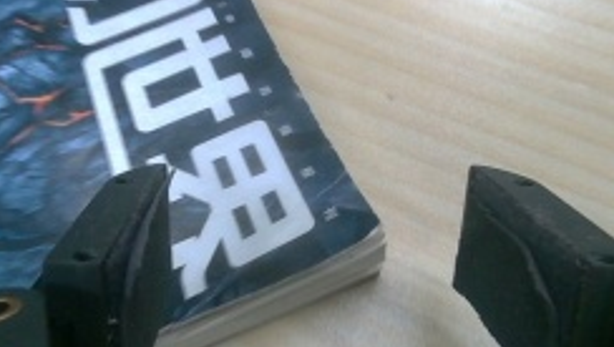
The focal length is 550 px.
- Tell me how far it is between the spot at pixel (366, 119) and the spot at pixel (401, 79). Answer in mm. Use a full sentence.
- The distance separating the spot at pixel (366, 119) and the spot at pixel (401, 79) is roughly 17 millimeters.
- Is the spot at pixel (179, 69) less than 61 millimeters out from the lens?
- no
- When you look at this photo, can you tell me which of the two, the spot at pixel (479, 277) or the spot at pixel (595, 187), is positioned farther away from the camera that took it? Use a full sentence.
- Of the spot at pixel (479, 277) and the spot at pixel (595, 187), the more distant from the viewpoint is the spot at pixel (595, 187).
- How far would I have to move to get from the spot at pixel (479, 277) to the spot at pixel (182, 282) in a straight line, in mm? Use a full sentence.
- The direct distance between the spot at pixel (479, 277) and the spot at pixel (182, 282) works out to 65 millimeters.
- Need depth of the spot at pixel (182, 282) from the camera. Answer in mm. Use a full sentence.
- The camera is separated from the spot at pixel (182, 282) by 123 millimeters.
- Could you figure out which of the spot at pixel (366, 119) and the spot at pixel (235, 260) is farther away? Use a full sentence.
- Of the spot at pixel (366, 119) and the spot at pixel (235, 260), the camera is farther from the spot at pixel (366, 119).
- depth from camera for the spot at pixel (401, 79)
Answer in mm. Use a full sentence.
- From the viewpoint of this photo, the spot at pixel (401, 79) is 159 millimeters away.
